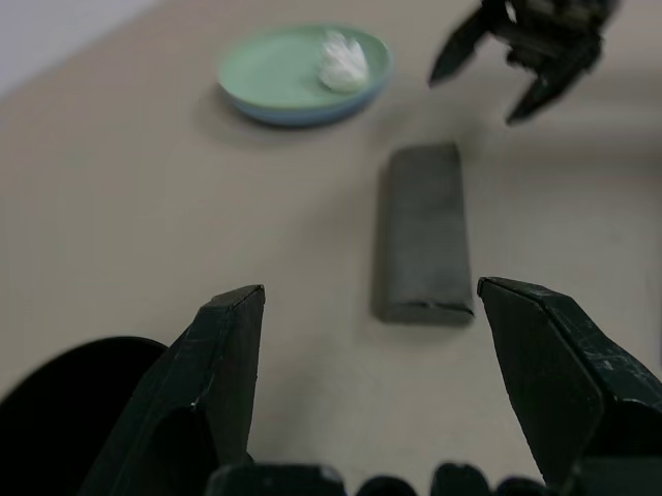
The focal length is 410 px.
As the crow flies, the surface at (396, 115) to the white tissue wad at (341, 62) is 8.4 cm.
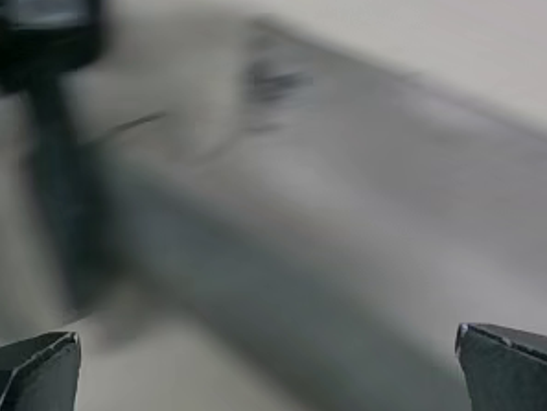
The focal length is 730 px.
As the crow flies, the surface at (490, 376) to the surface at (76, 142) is 14.0 cm.
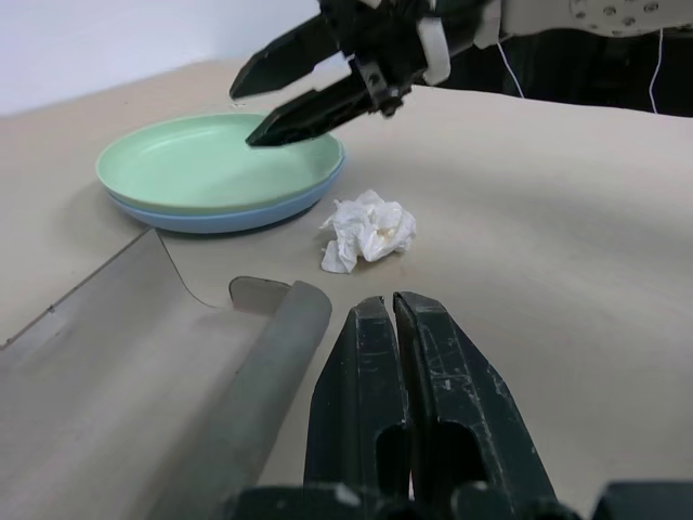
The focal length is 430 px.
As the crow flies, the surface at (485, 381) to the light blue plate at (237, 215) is 23.5 cm.
